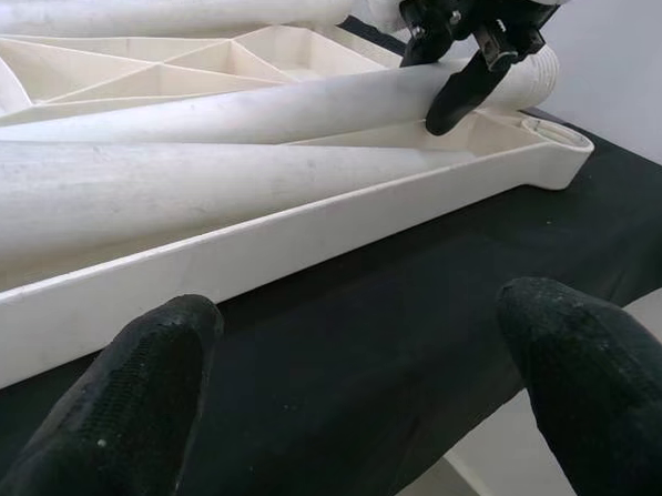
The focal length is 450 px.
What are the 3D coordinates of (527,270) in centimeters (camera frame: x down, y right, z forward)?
(1.3, 11.7, 26.9)

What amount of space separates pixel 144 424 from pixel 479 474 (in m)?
0.902

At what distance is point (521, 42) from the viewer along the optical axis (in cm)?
24.5

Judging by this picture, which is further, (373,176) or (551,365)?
(373,176)

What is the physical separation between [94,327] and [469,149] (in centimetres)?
31.3

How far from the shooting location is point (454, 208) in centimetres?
28.3

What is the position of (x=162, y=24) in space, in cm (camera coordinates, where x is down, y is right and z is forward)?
(-17.9, -13.5, 36.2)

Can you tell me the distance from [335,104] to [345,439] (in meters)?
0.174

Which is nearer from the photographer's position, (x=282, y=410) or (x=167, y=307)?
(x=167, y=307)

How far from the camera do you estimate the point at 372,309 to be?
8.27 inches

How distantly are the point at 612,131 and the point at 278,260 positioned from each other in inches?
19.38

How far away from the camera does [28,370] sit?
143 mm

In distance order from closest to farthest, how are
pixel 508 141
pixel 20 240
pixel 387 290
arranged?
pixel 20 240, pixel 387 290, pixel 508 141

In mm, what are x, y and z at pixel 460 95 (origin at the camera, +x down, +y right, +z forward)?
(-91, 78, 273)

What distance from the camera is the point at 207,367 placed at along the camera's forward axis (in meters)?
0.088

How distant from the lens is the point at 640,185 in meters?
0.428

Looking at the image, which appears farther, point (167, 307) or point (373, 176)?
point (373, 176)

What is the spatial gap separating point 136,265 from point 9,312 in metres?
0.037

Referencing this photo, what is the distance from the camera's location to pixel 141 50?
337 millimetres

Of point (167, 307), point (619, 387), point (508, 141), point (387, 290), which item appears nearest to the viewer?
point (619, 387)

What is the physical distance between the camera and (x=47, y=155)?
155mm

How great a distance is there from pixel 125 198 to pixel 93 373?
0.113m

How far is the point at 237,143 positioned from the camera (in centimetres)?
21.2
